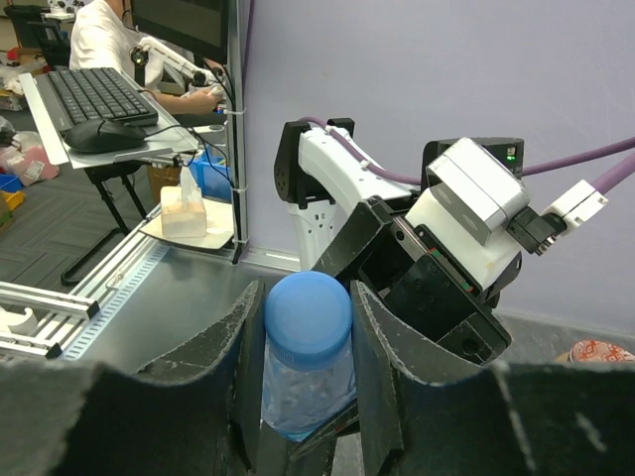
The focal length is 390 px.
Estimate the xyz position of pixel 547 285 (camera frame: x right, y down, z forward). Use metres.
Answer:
(0.525, 0.105, 0.872)

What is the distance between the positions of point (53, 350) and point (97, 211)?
2.163 meters

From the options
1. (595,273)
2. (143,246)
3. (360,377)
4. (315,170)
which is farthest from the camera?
(143,246)

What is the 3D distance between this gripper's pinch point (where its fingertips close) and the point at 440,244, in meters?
0.094

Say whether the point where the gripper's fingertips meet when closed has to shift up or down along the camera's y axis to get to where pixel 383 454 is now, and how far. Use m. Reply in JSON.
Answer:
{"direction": "down", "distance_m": 0.025}

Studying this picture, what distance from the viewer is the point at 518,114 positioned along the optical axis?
2.241 feet

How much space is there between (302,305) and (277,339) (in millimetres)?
14

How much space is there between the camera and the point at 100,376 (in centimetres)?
3.8

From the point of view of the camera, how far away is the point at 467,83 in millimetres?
672

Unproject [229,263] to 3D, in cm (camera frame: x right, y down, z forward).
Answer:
(-20.5, 5.8, 92.9)

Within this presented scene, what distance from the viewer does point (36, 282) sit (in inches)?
80.01

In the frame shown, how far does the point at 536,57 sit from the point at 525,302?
53.2 centimetres

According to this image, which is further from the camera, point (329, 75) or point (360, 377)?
point (329, 75)

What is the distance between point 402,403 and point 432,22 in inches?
27.82

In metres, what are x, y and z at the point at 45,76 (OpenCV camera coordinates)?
(-0.516, -0.309, 0.731)

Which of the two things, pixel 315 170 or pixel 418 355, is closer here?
pixel 418 355

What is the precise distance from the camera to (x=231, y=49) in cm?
68.7

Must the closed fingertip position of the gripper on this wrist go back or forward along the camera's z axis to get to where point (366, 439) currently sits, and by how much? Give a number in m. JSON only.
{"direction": "back", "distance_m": 0.041}

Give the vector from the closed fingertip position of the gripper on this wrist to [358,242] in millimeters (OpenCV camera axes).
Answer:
(26, -19, 71)

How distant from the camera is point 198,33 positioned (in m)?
0.589

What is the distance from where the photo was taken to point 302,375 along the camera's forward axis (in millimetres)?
148

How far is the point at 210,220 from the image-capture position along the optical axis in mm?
993

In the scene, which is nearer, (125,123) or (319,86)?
(125,123)

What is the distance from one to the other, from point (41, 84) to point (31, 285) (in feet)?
5.673

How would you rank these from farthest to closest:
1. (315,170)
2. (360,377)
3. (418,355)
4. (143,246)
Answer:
(143,246) > (315,170) > (360,377) > (418,355)

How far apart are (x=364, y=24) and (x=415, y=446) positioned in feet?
2.349

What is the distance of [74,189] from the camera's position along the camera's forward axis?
2.779m
